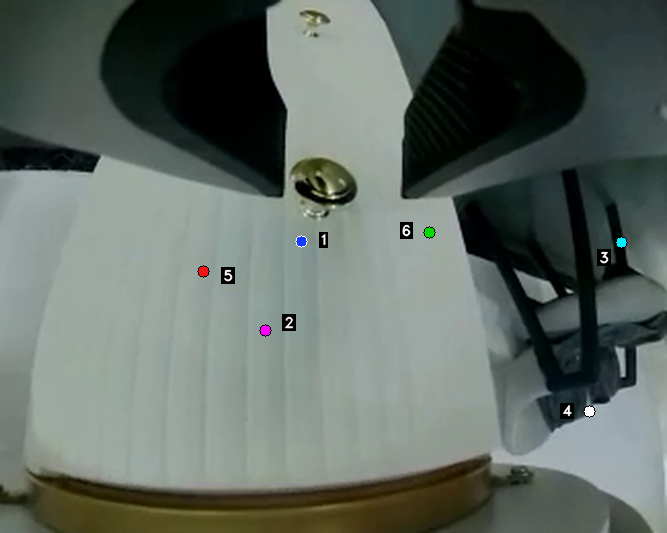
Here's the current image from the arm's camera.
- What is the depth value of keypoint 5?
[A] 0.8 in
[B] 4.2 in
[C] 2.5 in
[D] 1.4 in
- [B]
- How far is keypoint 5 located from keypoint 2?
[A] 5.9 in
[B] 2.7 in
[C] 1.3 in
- [C]
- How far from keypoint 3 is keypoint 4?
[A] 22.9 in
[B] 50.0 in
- [A]
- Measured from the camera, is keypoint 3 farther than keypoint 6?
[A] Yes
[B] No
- [A]
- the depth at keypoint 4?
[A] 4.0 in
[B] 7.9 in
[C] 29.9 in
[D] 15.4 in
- [C]
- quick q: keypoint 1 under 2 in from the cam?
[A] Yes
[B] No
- [B]
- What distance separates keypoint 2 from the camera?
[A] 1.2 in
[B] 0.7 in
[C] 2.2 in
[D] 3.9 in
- [D]
